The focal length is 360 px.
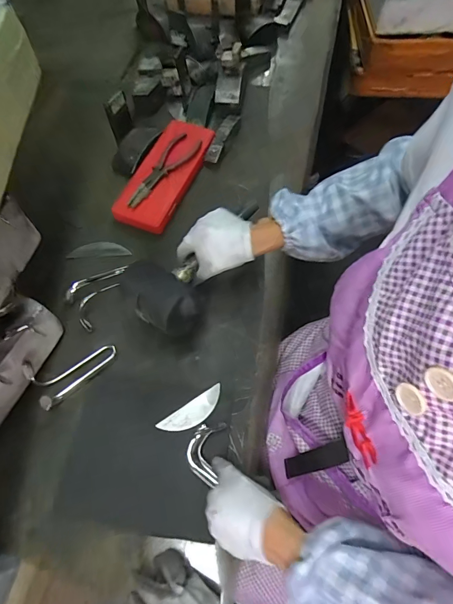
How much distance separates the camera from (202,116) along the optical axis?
0.761 metres

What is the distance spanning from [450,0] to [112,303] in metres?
1.269

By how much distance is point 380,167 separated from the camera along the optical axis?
440 mm

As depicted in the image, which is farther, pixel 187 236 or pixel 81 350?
pixel 81 350

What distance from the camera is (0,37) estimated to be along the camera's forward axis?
38.6 centimetres

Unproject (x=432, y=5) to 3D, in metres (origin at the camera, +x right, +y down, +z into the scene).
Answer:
(0.586, -0.843, 1.035)

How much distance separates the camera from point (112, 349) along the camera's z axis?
1.803 ft

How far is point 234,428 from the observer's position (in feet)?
1.630

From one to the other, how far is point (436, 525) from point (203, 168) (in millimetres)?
654

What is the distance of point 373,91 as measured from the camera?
1199mm

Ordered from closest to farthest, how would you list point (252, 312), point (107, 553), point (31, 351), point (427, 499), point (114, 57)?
point (427, 499) < point (107, 553) < point (31, 351) < point (252, 312) < point (114, 57)

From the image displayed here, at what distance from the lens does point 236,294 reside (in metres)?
0.593

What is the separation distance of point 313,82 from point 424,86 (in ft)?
1.622

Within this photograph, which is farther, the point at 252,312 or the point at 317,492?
the point at 252,312

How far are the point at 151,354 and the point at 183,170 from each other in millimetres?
356

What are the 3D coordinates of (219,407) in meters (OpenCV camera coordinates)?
(-0.009, 0.146, 0.505)

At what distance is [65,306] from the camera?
1.908 ft

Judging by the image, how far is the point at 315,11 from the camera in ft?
3.351

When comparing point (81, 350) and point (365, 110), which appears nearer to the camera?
point (81, 350)

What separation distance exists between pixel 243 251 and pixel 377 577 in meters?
0.364

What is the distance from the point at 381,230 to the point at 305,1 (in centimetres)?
93.9

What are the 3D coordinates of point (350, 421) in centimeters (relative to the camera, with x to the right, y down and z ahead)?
(9.6, 9.3, 28.2)

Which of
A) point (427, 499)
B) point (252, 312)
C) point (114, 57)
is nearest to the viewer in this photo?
point (427, 499)
